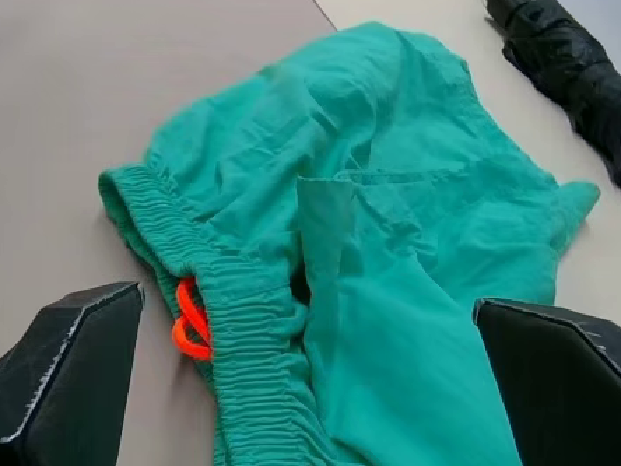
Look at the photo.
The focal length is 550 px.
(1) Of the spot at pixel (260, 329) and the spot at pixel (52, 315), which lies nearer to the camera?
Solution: The spot at pixel (52, 315)
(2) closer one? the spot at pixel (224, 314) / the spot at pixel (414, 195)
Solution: The spot at pixel (224, 314)
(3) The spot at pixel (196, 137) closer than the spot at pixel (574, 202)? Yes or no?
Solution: Yes
